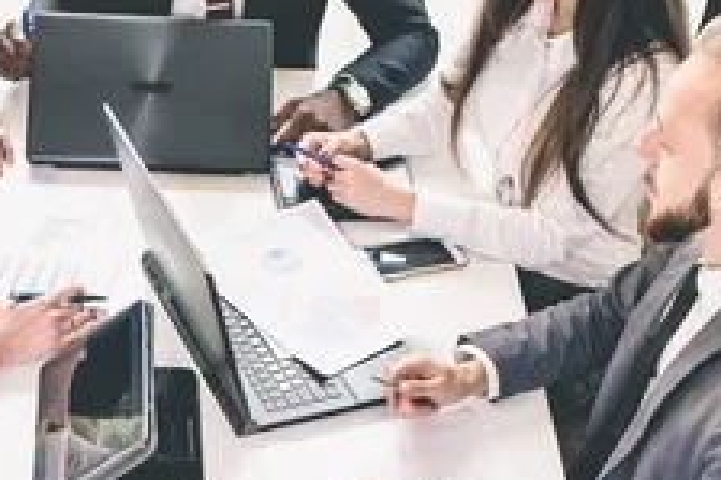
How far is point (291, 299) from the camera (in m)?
2.042
